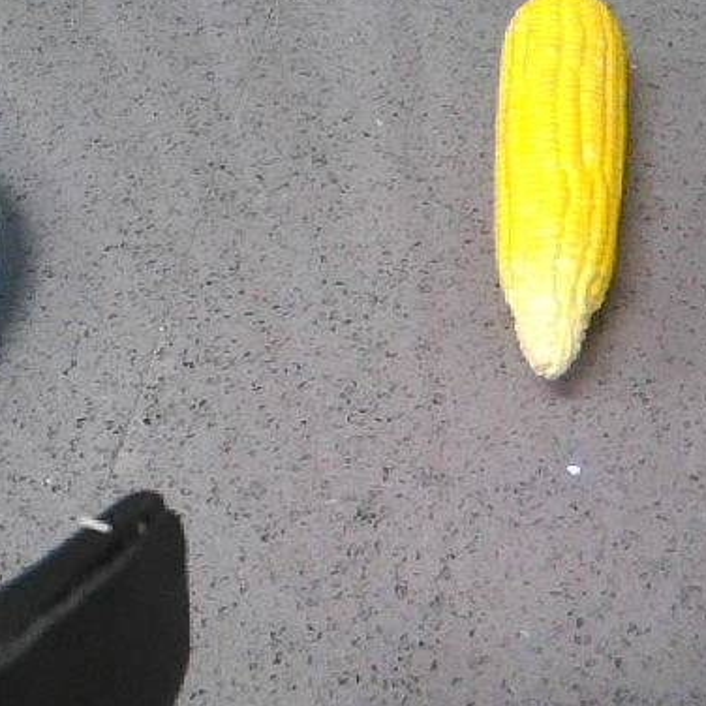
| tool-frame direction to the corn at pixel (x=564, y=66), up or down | up |
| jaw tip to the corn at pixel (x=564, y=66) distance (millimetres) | 268 |
